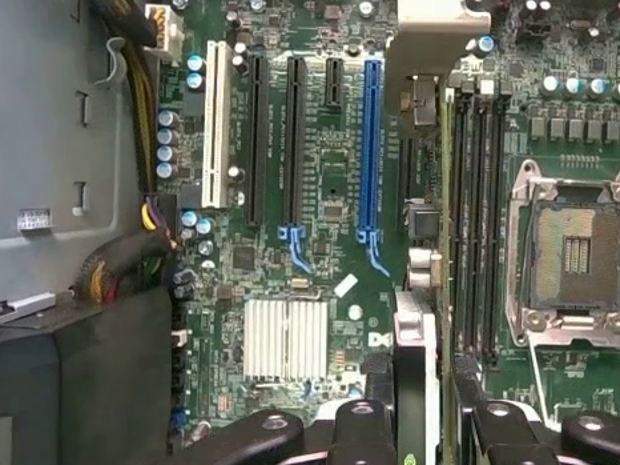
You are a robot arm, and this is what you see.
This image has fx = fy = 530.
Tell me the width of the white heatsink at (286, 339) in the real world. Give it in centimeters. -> Approximately 4.5 centimeters
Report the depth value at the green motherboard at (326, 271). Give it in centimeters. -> Approximately 28.6 centimeters
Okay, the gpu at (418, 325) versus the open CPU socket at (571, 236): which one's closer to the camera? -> The gpu
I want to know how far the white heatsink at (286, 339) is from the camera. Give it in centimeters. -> Approximately 28.3 centimeters
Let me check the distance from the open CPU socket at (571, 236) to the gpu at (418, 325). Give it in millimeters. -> Approximately 173 millimeters
